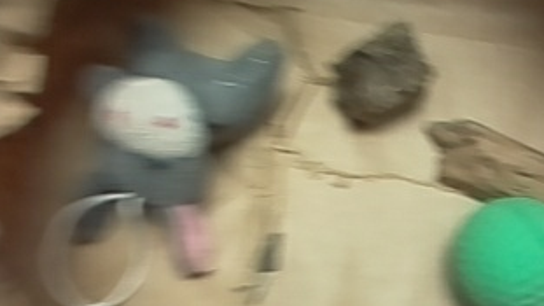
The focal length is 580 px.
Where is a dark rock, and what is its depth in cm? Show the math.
Pixel: (387, 74)
Endpoints: (335, 102), (421, 56)
Size in the image = sqrt((421 - 335)**2 + (102 - 56)**2) = 98 px
Actual size ~ 3.5 cm
Depth = focal length * actual size / size in the image = 580 * 3.5 / 98 = 20.7 cm
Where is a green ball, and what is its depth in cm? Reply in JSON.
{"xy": [515, 250], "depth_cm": 17.8}
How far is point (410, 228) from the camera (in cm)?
21.2
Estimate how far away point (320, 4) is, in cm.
23.1
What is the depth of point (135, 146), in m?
0.178
